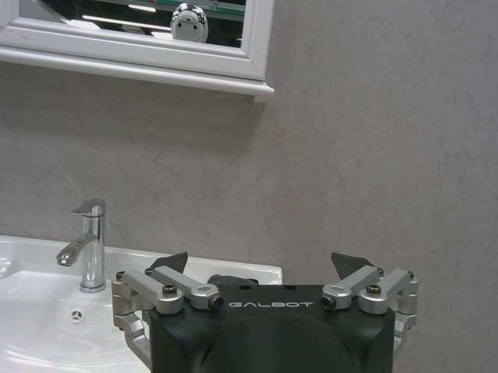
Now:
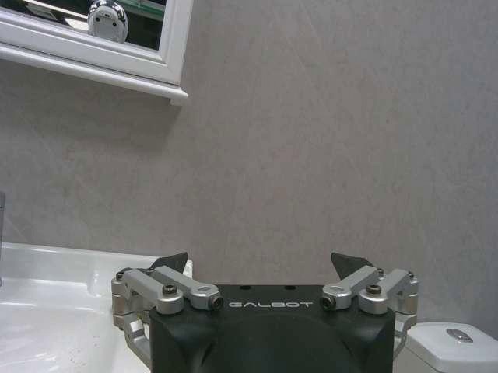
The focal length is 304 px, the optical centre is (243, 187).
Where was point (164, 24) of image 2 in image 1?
[246, 17]
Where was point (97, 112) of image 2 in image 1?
[182, 117]
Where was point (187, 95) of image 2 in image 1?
[272, 91]
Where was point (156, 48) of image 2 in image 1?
[238, 46]
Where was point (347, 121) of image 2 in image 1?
[465, 103]
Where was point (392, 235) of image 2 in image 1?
out of view
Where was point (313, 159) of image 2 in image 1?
[421, 152]
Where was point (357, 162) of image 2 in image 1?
[479, 153]
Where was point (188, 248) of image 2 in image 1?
[277, 254]
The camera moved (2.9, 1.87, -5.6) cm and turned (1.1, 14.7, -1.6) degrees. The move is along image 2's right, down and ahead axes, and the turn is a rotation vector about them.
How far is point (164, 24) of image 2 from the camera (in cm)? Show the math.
Same point in image 1: (246, 17)
Lens distortion: small
Corrected for the turn = (246, 17) rotated by (-1.1, -14.7, 1.6) degrees = (172, 19)
Shift in x = 172 - 164 = 8 px, too small to triangulate
Estimated depth ≈ 58.1 cm
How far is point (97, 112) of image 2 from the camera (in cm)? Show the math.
Same point in image 1: (182, 117)
Lens distortion: small
Corrected for the turn = (182, 117) rotated by (-1.1, -14.7, 1.6) degrees = (97, 114)
Shift in y = 114 - 112 = 2 px, too small to triangulate
Estimated depth ≈ 66.1 cm
